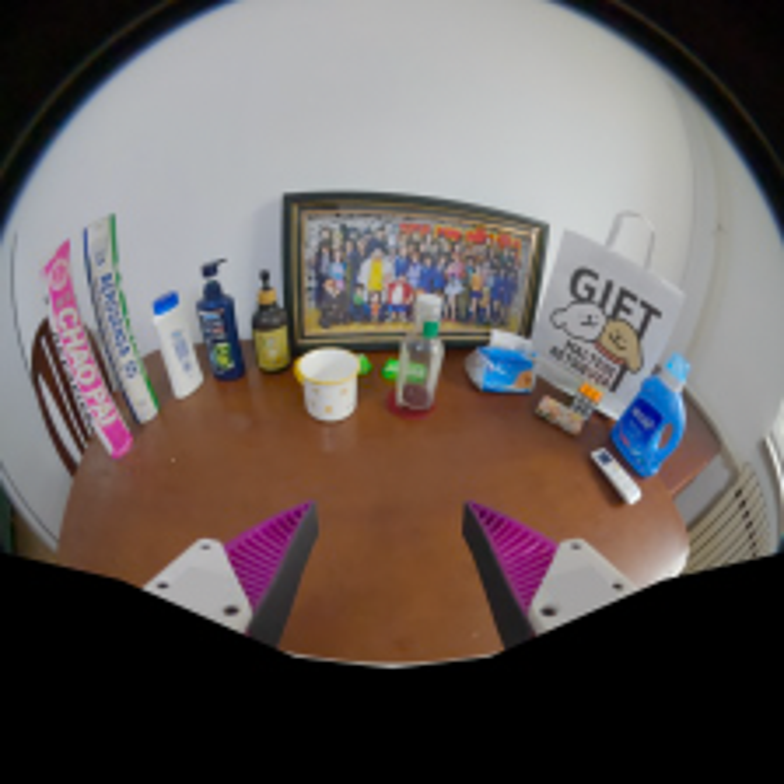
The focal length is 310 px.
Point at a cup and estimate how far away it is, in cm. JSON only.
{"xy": [330, 383], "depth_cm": 44.0}
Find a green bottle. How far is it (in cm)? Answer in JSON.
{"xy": [271, 323], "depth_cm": 51.6}
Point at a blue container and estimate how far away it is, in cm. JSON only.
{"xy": [649, 414], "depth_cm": 41.7}
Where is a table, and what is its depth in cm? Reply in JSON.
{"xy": [386, 526], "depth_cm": 36.1}
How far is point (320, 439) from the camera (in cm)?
46.5
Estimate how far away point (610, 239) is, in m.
0.615
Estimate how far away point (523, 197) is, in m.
0.592
